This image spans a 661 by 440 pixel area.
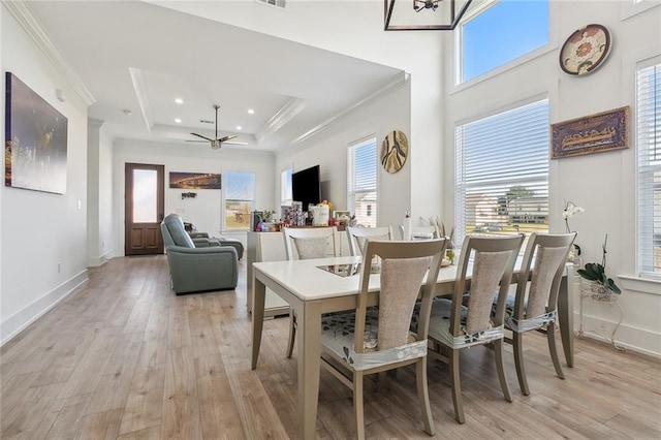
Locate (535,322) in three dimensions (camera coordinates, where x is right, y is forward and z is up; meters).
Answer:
(1.34, 2.07, -0.67)

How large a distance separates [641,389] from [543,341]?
79cm

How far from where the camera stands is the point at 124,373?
86.3 inches

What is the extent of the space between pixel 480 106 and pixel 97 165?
6.82m

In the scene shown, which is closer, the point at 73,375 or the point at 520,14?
the point at 73,375

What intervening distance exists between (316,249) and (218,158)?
6997 mm

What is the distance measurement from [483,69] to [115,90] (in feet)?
16.7

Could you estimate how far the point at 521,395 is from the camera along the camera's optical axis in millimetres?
1955

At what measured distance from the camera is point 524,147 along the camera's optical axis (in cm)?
338

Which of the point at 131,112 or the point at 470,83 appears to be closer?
the point at 470,83

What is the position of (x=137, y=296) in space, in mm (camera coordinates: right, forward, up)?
(-2534, 4168, -1012)

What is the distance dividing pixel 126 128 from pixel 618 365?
332 inches

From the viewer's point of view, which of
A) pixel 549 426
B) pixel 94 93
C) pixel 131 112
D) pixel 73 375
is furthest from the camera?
pixel 131 112

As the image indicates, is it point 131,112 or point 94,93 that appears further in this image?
point 131,112

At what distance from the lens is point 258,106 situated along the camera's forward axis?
6.23 metres

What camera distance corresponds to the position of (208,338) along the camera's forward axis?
2.83 meters

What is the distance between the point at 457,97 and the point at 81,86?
509 centimetres

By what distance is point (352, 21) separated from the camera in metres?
3.63

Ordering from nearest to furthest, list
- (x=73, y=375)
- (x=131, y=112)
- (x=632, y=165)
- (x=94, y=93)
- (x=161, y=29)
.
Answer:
1. (x=73, y=375)
2. (x=632, y=165)
3. (x=161, y=29)
4. (x=94, y=93)
5. (x=131, y=112)

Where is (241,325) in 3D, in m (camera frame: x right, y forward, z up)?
(-0.89, 3.15, -1.05)

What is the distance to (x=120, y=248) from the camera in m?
7.83

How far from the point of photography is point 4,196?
8.66ft

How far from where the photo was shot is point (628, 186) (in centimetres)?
260
